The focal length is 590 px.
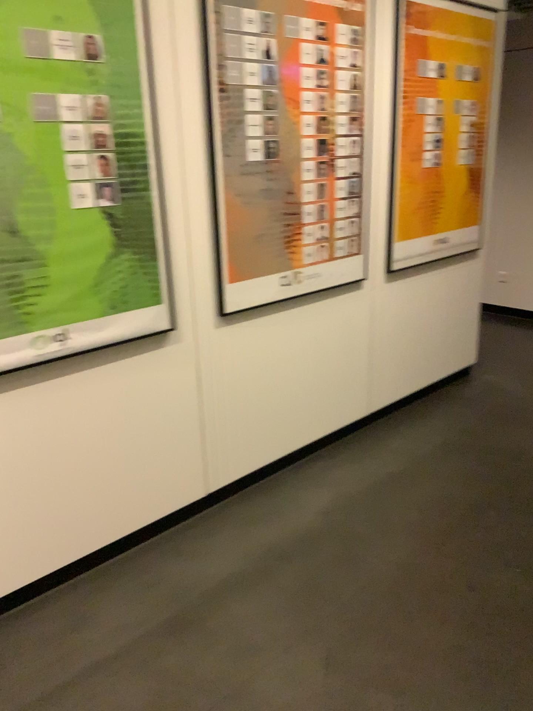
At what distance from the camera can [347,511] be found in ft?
8.25

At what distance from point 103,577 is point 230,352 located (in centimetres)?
98

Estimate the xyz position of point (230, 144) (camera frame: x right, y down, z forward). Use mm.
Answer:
(-130, -759, 2219)

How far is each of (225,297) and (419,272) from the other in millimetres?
1410

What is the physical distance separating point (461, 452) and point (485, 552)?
0.79 meters

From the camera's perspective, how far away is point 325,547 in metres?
2.29

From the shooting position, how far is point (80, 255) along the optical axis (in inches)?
74.3

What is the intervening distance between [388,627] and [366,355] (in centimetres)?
152

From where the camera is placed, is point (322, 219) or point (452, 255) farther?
point (452, 255)

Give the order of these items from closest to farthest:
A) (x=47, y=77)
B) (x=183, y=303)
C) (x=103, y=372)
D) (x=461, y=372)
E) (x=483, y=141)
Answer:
(x=47, y=77), (x=103, y=372), (x=183, y=303), (x=483, y=141), (x=461, y=372)

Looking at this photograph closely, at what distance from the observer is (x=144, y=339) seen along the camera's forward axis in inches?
84.6

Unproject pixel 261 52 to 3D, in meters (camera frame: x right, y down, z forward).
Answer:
(-0.02, -1.10, 2.22)

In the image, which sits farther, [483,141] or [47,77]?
[483,141]

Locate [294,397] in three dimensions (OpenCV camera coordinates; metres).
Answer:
(0.14, 0.23, 2.81)

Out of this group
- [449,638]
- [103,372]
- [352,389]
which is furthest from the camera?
[352,389]

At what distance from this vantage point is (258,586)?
2.10m

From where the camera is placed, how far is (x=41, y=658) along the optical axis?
5.96 feet

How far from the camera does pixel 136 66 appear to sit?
6.19ft

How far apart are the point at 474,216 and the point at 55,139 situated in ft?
8.56

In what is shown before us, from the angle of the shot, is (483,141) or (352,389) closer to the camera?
(352,389)

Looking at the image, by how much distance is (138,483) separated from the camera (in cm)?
228

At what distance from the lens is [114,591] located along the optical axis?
2088mm

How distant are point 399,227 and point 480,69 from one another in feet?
3.52
